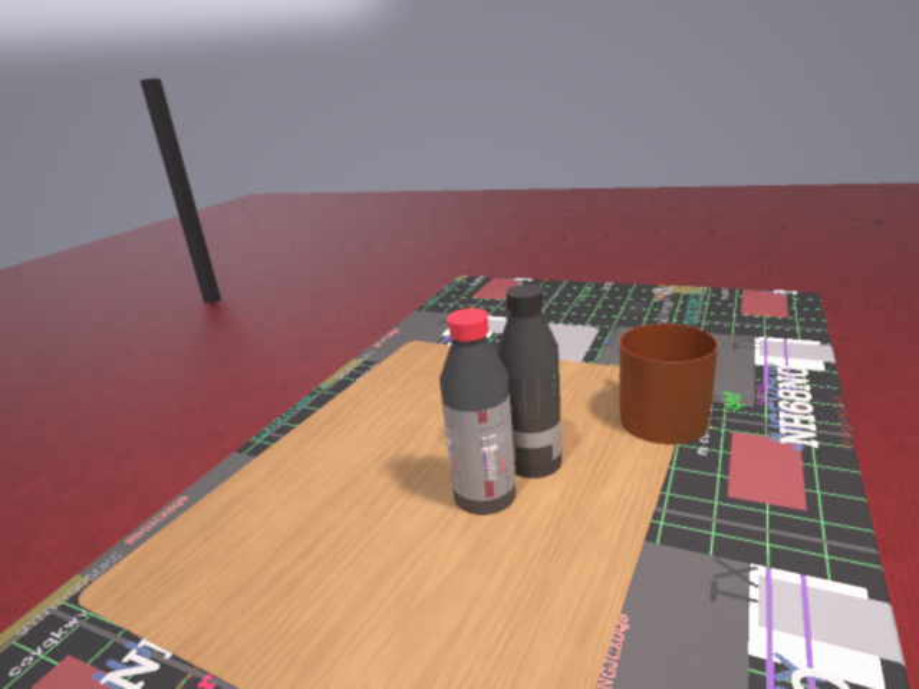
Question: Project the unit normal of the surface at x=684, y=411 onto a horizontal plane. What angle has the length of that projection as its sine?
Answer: ~89 deg

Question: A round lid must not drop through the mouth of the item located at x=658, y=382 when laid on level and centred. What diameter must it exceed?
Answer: ~3.3 in

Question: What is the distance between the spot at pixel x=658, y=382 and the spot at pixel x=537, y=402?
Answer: ~4.6 in

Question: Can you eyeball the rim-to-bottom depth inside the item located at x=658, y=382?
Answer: ~3.3 in

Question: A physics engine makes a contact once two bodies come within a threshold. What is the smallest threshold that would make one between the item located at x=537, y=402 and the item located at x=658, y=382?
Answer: ~2.9 in

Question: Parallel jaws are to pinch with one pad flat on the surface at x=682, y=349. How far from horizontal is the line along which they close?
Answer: ~0 deg

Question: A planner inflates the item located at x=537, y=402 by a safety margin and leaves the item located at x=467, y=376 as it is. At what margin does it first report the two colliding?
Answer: ~0.4 in

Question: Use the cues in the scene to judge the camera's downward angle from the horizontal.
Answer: ~24 deg

